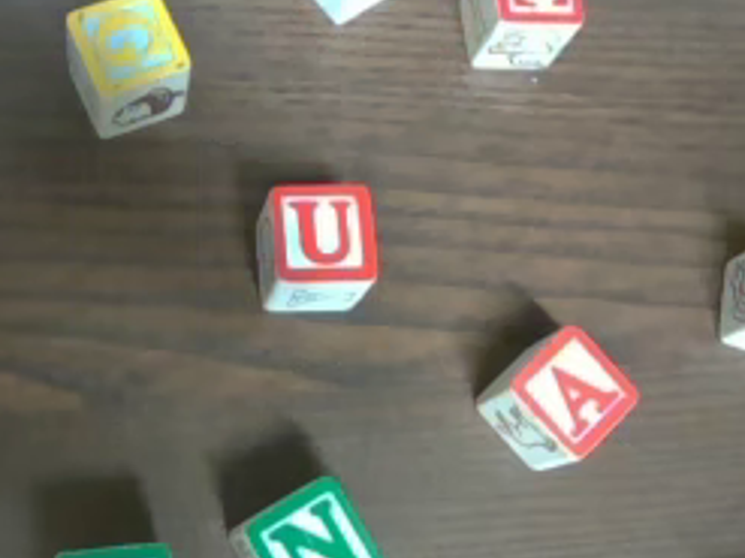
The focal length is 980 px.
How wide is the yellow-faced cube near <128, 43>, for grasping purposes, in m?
0.03 m.
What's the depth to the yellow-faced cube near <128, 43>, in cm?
30 cm.
